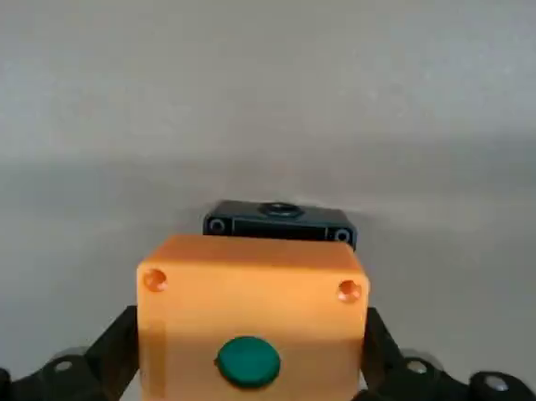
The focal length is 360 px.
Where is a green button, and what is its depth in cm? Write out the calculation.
Position in the image: (248, 358)
Endpoints: (214, 362), (280, 362)
Size in the image = 280 - 214 = 66 px
True size ~ 2.2 cm
Distance from the camera = focal length * true size / size in the image = 360 * 2.2 / 66 = 12.0 cm
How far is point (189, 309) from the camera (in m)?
0.12
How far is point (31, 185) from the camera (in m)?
0.19
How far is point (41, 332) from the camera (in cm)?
20.8
